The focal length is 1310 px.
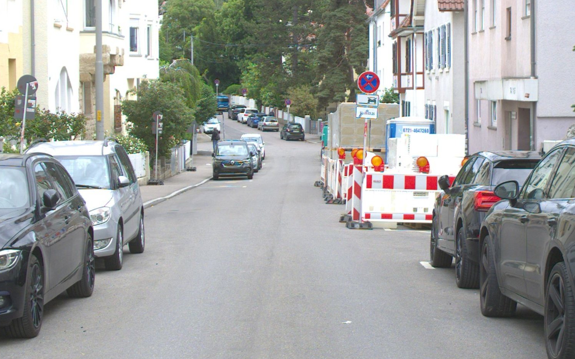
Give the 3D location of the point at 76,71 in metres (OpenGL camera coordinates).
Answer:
(-7.23, 3.68, -45.01)

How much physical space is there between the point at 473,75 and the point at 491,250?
3499cm

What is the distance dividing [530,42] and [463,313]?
21.8 m

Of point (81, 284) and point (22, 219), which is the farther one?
point (81, 284)

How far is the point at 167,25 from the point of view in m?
66.8

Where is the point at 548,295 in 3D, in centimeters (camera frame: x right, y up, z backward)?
(192, -85, -964)

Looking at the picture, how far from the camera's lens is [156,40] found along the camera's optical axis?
2428 inches

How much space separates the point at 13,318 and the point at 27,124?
23307 millimetres

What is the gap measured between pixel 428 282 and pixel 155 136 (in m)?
41.6

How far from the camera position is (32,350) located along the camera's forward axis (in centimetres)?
992

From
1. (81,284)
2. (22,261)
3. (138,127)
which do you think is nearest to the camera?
(22,261)

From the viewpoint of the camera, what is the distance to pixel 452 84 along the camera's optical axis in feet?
164

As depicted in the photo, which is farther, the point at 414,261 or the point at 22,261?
the point at 414,261

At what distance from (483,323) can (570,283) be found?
8.91ft

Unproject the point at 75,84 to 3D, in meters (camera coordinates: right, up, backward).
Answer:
(-7.27, 3.26, -45.14)

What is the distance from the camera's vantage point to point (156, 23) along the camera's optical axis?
6154 cm

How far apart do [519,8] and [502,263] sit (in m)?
23.9

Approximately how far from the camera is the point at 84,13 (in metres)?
46.3

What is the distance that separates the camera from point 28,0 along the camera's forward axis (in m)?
37.0

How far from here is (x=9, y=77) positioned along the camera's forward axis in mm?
35140

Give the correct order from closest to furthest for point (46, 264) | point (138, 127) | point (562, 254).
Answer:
point (562, 254) < point (46, 264) < point (138, 127)

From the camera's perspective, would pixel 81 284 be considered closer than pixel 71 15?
Yes

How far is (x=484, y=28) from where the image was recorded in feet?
136
